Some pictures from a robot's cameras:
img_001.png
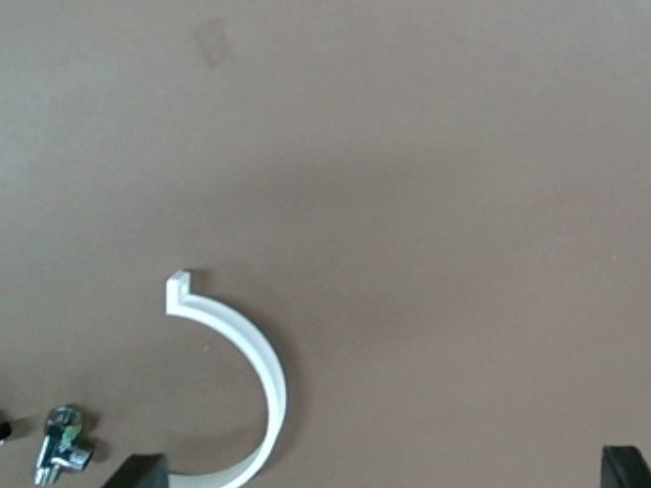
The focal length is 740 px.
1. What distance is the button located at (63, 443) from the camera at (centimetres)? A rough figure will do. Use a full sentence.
The camera sees the button located at (63, 443) at a depth of 60 centimeters.
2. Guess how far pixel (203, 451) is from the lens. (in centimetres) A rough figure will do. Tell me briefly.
The z-distance from the camera to pixel (203, 451) is 60 centimeters.
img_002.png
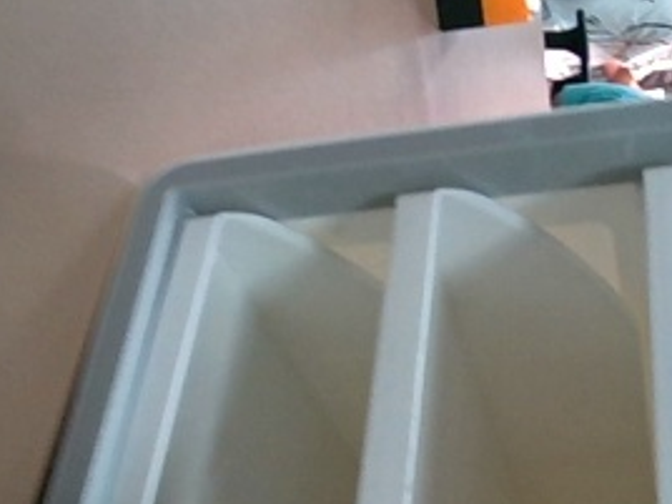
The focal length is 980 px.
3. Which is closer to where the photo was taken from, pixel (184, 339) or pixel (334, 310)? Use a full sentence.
Looking at pixel (184, 339) and pixel (334, 310), the camera sits closer to pixel (184, 339).
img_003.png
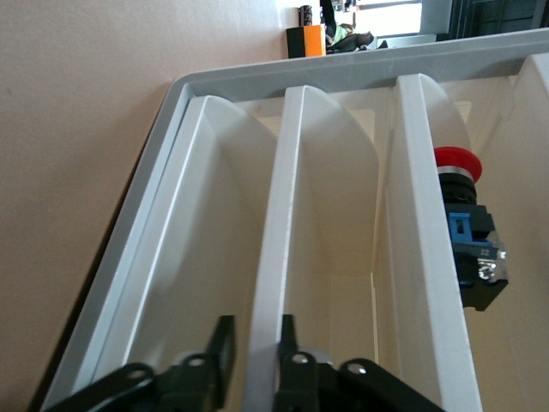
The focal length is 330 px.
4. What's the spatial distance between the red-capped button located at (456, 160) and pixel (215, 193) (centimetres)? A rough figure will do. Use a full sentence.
Taking depth into account, the red-capped button located at (456, 160) and pixel (215, 193) are 15 centimeters apart.
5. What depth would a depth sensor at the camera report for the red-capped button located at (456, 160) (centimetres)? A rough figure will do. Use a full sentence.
The depth of the red-capped button located at (456, 160) is 17 centimeters.
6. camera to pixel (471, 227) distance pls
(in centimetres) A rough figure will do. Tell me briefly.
The distance from the camera to pixel (471, 227) is 15 centimeters.
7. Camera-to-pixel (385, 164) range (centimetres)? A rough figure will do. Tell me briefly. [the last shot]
The scene depth at pixel (385, 164) is 24 centimeters.
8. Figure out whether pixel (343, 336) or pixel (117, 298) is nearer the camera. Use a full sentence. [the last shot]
Pixel (117, 298) and pixel (343, 336) differ in depth, and the closer of them is pixel (117, 298).
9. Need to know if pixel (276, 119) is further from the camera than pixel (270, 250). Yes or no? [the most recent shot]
Yes.
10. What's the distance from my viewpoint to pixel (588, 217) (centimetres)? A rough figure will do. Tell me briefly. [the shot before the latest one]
Measured from the camera, pixel (588, 217) is 27 centimeters away.
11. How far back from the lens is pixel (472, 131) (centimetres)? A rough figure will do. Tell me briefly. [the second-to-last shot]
In camera coordinates, pixel (472, 131) has a depth of 27 centimeters.
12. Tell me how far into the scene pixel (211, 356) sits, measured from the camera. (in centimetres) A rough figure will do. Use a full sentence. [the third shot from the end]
Seen from the camera, pixel (211, 356) lies at a depth of 57 centimeters.
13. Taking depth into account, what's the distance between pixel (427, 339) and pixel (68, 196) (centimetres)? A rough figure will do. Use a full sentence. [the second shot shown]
The direct distance between pixel (427, 339) and pixel (68, 196) works out to 10 centimeters.
